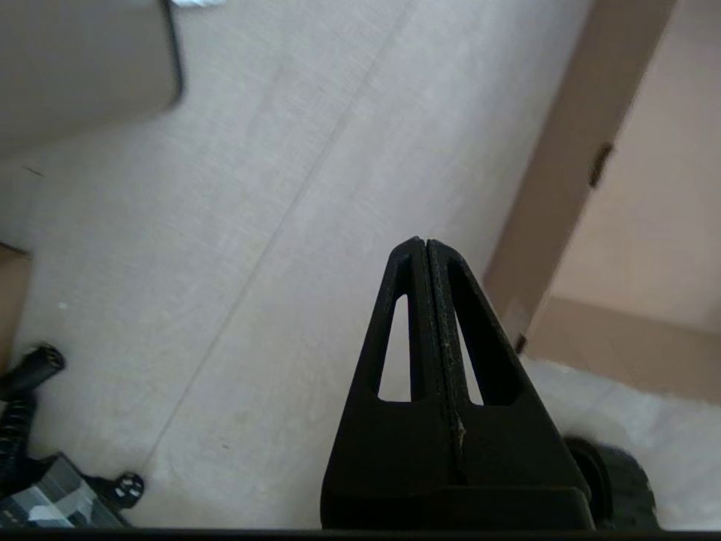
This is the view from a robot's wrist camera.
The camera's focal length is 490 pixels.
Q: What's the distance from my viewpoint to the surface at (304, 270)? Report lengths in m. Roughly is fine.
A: 0.49 m
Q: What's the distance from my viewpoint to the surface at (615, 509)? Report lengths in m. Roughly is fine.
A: 0.47 m
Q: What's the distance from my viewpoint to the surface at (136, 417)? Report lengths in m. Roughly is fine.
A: 0.58 m
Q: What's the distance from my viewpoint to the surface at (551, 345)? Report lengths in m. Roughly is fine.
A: 0.39 m
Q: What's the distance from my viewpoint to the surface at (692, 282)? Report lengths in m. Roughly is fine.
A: 0.48 m
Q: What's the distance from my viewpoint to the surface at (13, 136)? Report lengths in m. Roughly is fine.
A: 0.24 m
